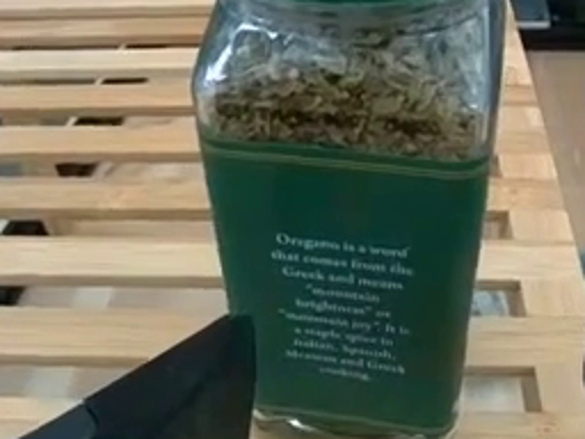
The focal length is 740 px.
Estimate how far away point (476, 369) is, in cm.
17.2
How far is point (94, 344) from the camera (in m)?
0.182
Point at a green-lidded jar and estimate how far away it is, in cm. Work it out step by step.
Location: (355, 120)
Opposite edges: (192, 95), (493, 136)
Span in pixels = √((493 - 192)² + (136 - 95)²) = 304 px
Physical span ≈ 4.4 cm
Depth = focal length · physical span / span in pixels = 740 · 4.4 / 304 = 10.7 cm
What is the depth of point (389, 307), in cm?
12.6
